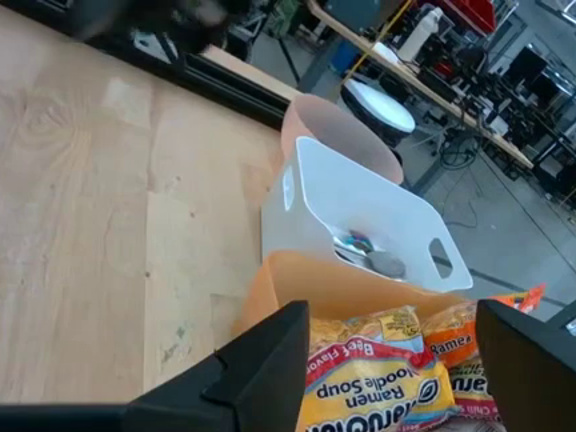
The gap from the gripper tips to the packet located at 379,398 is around 175 mm.
